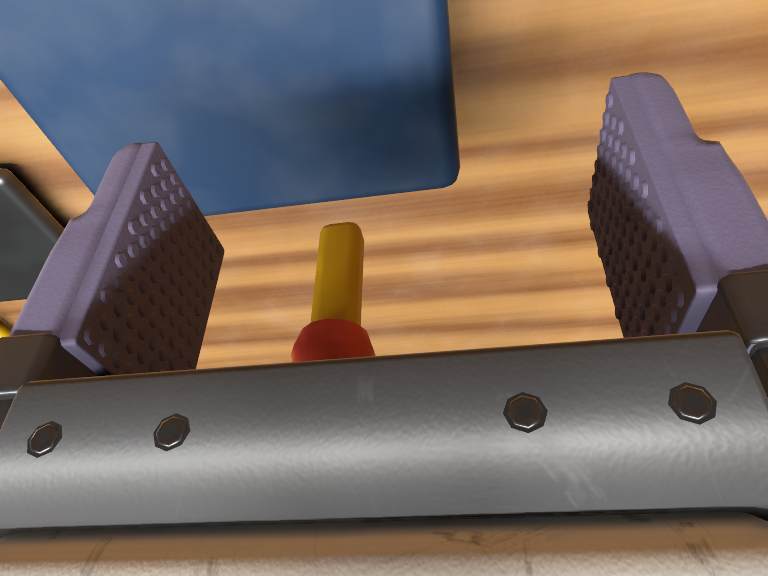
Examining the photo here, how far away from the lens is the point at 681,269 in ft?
0.27

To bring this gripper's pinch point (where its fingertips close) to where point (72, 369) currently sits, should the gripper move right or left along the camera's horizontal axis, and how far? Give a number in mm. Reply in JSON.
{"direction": "left", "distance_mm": 53}

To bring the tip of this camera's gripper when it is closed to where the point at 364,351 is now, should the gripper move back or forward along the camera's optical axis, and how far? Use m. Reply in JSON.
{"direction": "forward", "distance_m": 0.019}

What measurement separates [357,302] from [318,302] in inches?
0.45

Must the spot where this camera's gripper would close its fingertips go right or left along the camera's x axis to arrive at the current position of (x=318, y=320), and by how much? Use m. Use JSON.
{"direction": "left", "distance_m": 0.018}

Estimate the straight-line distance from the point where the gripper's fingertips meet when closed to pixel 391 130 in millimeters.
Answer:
111

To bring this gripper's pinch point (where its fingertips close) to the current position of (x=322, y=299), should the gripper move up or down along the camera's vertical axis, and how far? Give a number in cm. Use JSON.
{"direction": "down", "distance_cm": 2.9}

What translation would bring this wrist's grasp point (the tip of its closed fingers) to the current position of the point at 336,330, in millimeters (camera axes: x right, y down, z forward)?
(-13, 37, 18)

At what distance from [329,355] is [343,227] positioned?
0.05 meters

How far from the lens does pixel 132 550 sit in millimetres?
61

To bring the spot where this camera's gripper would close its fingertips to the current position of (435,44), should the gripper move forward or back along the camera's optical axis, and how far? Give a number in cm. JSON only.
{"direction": "forward", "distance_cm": 7.3}

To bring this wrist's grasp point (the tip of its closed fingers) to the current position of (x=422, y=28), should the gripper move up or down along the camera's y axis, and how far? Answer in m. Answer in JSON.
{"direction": "up", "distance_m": 0.067}

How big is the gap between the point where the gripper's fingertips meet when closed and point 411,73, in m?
0.10

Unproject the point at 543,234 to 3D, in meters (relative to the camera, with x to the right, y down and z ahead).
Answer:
(0.114, -0.038, 0.394)

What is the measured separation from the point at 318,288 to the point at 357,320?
1.6 cm

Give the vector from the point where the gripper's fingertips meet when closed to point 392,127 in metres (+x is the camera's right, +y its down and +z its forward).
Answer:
(0.003, -0.042, 0.102)

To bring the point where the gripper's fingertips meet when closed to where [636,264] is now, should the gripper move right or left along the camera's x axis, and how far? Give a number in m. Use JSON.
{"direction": "right", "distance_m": 0.046}

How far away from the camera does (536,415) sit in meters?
0.06

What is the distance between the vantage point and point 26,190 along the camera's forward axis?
347 mm

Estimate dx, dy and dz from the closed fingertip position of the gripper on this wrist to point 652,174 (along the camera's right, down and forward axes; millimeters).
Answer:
(44, 7, -39)
